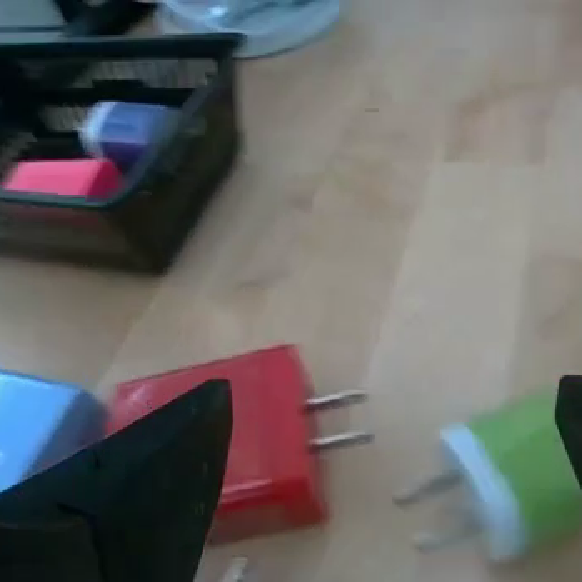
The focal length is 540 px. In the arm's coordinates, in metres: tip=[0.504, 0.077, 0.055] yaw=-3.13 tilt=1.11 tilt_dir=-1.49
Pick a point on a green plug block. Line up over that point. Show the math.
Green plug block: pixel (522, 479)
Where the gripper would land: (407, 502)
Offset right in the picture ≈ 0.028 m
Offset up in the picture ≈ -0.004 m
Picture right, in the arm's axes = (cos(yaw), sin(yaw)) = (cos(-3.13), sin(-3.13)) = (-1.000, -0.012)
Picture up, in the arm's axes = (-sin(yaw), cos(yaw)) = (0.012, -1.000)
Move = offset right × picture right + offset up × picture up = 0.028 × (-1.000, -0.012) + (-0.004) × (0.012, -1.000) = (-0.028, 0.004) m
Target = tip + move = (0.504, 0.077) + (-0.028, 0.004) = (0.476, 0.081) m
Length of the move = √((-0.028)² + 0.004²) = 0.028 m
Lined up before the move (within 0.02 m)? 0.028 ≥ 0.02, so no
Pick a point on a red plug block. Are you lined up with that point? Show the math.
Red plug block: pixel (272, 432)
Where the gripper would land: (407, 502)
Offset right in the picture ≈ -0.033 m
Offset up in the picture ≈ 0.010 m
Picture right, in the arm's axes = (cos(yaw), sin(yaw)) = (cos(-3.13), sin(-3.13)) = (-1.000, -0.012)
Picture up, in the arm's axes = (-sin(yaw), cos(yaw)) = (0.012, -1.000)
Move = offset right × picture right + offset up × picture up = -0.033 × (-1.000, -0.012) + 0.010 × (0.012, -1.000) = (0.033, -0.010) m
Target = tip + move = (0.504, 0.077) + (0.033, -0.010) = (0.537, 0.067) m
Length of the move = √(0.033² + (-0.010)²) = 0.034 m
Lined up (within 0.02 m)? 0.034 ≥ 0.02, so no
